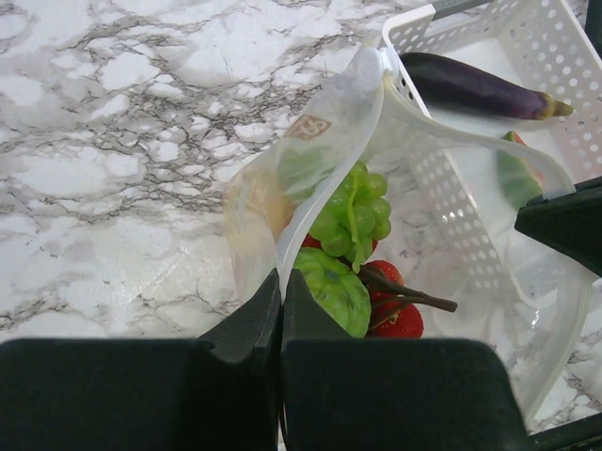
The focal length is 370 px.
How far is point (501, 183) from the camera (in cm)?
41.9
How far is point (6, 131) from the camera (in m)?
0.353
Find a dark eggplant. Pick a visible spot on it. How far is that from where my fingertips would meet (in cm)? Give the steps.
Where the fingertips would meet: at (287, 276), depth ≈ 14.9 cm
Dark eggplant: at (446, 82), depth ≈ 38.1 cm
Forward = object depth − fingertip depth = 38.1 − 14.9 = 23.2 cm
Right of the fingertips ≈ 15.5 cm
Down from the fingertips ≈ -17.3 cm
Distance = √(forward² + right² + down²) = √(23.2² + 15.5² + (-17.3)²) = 32.8 cm
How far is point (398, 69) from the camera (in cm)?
33.6
